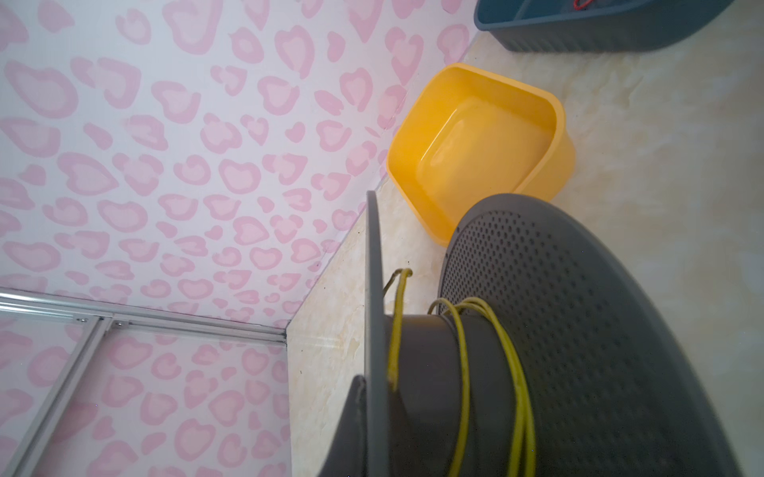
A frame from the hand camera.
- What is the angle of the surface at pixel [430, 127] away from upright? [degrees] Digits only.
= 15
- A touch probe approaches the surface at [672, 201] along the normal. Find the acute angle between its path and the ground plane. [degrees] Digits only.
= 90
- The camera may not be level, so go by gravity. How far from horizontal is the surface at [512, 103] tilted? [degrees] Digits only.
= 83
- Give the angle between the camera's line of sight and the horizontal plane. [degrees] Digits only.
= 34
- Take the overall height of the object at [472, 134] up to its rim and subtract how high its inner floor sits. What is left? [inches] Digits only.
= 2.5
